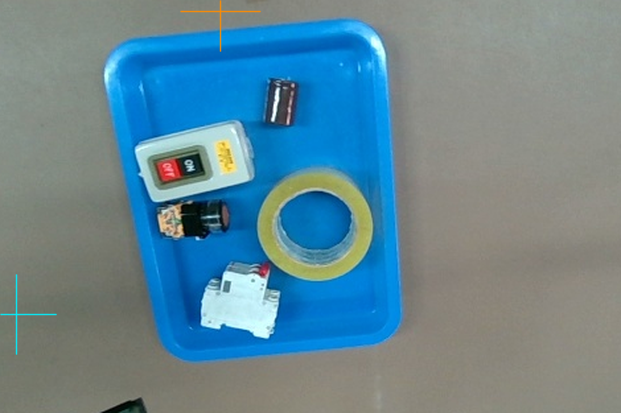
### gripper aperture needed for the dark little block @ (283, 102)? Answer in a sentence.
A gripper closing on the dark little block @ (283, 102) needs an opening of about 0.030 m.

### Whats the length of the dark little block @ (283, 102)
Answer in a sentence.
The physical length of the dark little block @ (283, 102) comes to roughly 0.044 m.

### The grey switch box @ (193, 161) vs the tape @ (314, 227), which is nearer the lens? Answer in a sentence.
For the grey switch box @ (193, 161) versus the tape @ (314, 227), closer to the camera is the grey switch box.

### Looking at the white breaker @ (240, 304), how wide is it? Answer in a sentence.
The real-world width of the white breaker @ (240, 304) is close to 0.077 m.

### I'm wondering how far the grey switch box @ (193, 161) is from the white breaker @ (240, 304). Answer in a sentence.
The real-world distance between the white breaker @ (240, 304) and the grey switch box @ (193, 161) is approximately 0.155 m.

